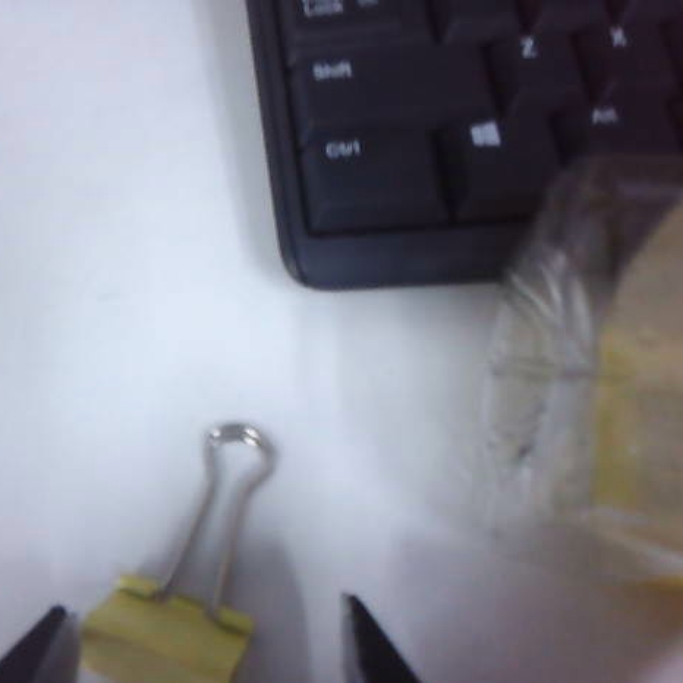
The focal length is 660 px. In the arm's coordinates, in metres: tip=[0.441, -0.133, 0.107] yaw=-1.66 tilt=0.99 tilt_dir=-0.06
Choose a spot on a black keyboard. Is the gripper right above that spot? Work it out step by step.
Black keyboard: at (425, 120)
Going straight down, the gripper lands at: (223, 635)
Error right in the image ≈ 0.039 m
Error up in the image ≈ 0.096 m
Image right, in the arm's axes = (cos(yaw), sin(yaw)) = (cos(-1.66), sin(-1.66)) = (-0.089, -0.996)
Image up, in the arm's axes = (-sin(yaw), cos(yaw)) = (0.996, -0.089)
Move = error right * image right + error up * image up = 0.039 * (-0.089, -0.996) + 0.096 * (0.996, -0.089) = (0.092, -0.047) m
New position = tip + move = (0.441, -0.133) + (0.092, -0.047) = (0.533, -0.180) m
Length of the move = sqrt(0.092^2 + (-0.047)^2) = 0.103 m
Lined up (within 0.02 m)? 0.103 >= 0.02, so no
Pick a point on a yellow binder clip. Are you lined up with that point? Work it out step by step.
Yellow binder clip: at (175, 648)
Going straight down, the gripper lands at: (223, 635)
Error right in the image ≈ -0.008 m
Error up in the image ≈ -0.002 m
Image right, in the arm's axes = (cos(yaw), sin(yaw)) = (cos(-1.66), sin(-1.66)) = (-0.089, -0.996)
Image up, in the arm's axes = (-sin(yaw), cos(yaw)) = (0.996, -0.089)
Move = error right * image right + error up * image up = -0.008 * (-0.089, -0.996) + (-0.002) * (0.996, -0.089) = (-0.001, 0.008) m
New position = tip + move = (0.441, -0.133) + (-0.001, 0.008) = (0.440, -0.125) m
Length of the move = sqrt((-0.001)^2 + 0.008^2) = 0.008 m
Lined up (within 0.02 m)? 0.008 < 0.02, so yes
